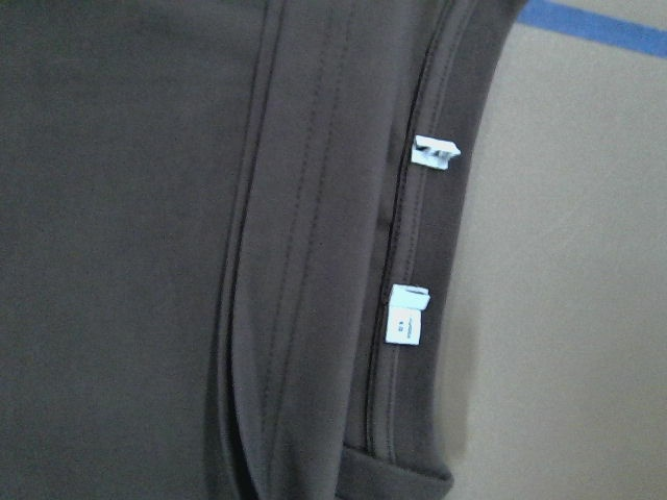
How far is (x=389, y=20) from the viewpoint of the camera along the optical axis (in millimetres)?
152

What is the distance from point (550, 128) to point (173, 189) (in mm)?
127

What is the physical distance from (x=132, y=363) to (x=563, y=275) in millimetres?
146

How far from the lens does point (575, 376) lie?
17.4 cm

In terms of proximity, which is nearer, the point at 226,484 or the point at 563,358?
the point at 226,484

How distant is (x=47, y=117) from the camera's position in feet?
0.445

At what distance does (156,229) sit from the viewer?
0.469 feet

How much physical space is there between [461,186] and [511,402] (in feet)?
0.255

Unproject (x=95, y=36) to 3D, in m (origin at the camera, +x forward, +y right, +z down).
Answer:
(0.137, -0.068, -0.060)

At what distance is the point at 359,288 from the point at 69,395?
0.301 feet

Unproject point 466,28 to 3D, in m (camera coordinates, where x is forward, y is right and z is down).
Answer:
(0.157, 0.043, -0.072)

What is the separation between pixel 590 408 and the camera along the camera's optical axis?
0.578ft

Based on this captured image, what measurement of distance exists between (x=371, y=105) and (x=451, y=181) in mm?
36

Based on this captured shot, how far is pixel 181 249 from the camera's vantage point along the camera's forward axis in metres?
0.145

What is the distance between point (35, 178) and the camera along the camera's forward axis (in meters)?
0.136

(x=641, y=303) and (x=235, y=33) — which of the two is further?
(x=641, y=303)

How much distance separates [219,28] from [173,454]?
0.424 ft

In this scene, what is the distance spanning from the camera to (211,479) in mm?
149

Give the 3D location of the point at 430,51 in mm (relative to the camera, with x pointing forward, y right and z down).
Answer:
(156, 31, -64)

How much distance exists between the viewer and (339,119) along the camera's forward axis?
15.1 centimetres

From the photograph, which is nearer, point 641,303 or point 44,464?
point 44,464
